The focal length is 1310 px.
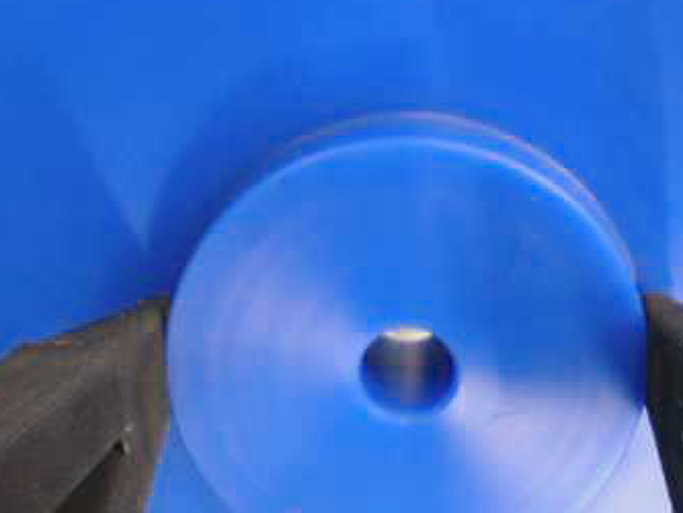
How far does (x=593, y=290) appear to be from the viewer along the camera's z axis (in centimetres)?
15.9

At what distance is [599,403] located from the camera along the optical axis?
0.537 ft

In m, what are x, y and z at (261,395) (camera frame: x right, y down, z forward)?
(-0.010, 0.018, 0.168)

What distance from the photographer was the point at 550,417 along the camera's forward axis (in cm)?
16.5

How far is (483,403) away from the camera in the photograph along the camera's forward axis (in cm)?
16.6

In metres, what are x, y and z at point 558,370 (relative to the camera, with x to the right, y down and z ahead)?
(0.027, 0.014, 0.163)

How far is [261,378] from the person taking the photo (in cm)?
16.7

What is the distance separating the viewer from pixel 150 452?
155 mm

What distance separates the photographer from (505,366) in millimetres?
164

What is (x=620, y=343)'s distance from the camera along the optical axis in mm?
160

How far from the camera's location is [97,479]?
0.142m

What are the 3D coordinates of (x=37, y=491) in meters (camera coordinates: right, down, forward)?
(-0.027, 0.021, 0.120)

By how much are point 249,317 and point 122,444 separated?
0.027 meters
